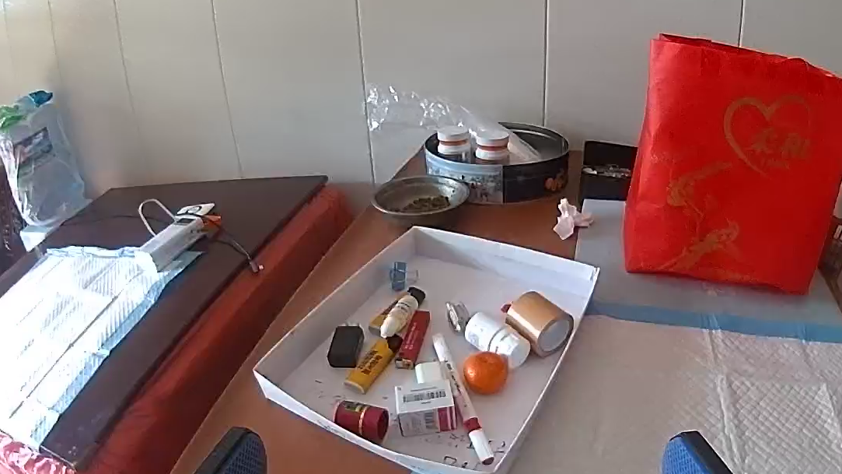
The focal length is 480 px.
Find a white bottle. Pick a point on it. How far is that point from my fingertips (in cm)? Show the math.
Where the fingertips would meet: pixel (463, 431), depth ≈ 13.1 cm
White bottle: pixel (496, 335), depth ≈ 45.8 cm
Forward = object depth - fingertip depth = 45.8 - 13.1 = 32.7 cm
Right of the fingertips ≈ 3.0 cm
Down from the fingertips ≈ -0.7 cm
Straight-line distance = √(forward² + right² + down²) = √(32.7² + 3.0² + (-0.7)²) = 32.8 cm
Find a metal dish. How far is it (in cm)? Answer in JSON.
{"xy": [418, 196], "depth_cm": 76.9}
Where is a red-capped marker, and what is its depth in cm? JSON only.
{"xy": [463, 397], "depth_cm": 42.7}
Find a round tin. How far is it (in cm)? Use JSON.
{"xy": [508, 171], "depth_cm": 73.2}
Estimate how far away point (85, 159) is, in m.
1.225
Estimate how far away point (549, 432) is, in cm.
40.7
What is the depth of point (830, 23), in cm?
63.2
